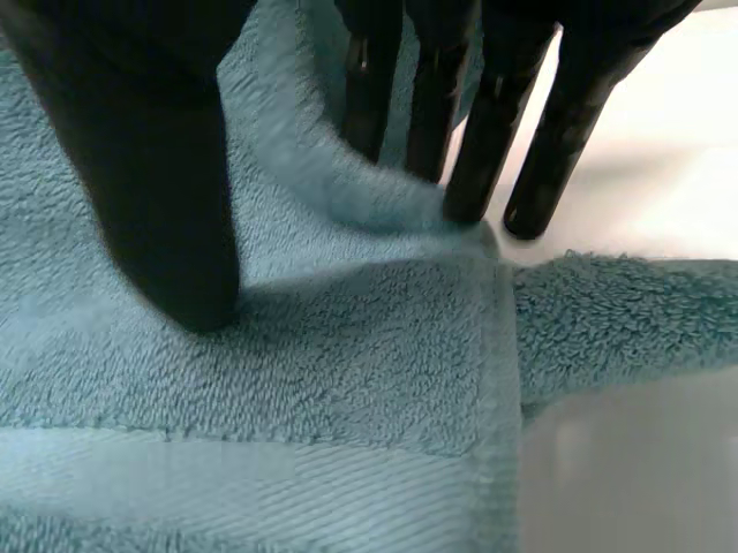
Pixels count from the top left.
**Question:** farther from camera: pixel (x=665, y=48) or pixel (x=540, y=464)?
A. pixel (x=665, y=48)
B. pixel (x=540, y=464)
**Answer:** A

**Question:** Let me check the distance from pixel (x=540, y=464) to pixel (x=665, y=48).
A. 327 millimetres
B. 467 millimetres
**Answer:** B

